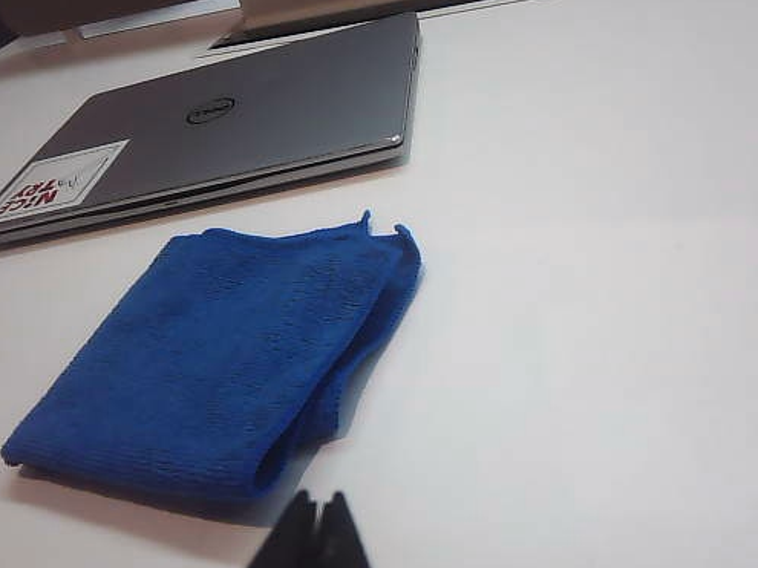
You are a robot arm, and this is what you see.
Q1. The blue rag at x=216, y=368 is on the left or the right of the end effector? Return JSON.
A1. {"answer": "left"}

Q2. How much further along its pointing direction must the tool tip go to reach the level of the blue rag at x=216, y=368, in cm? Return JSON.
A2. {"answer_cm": 16.4}

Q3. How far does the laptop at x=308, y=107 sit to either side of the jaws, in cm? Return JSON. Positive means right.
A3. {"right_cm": -5.6}

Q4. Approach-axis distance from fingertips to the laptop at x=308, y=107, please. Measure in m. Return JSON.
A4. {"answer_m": 0.419}

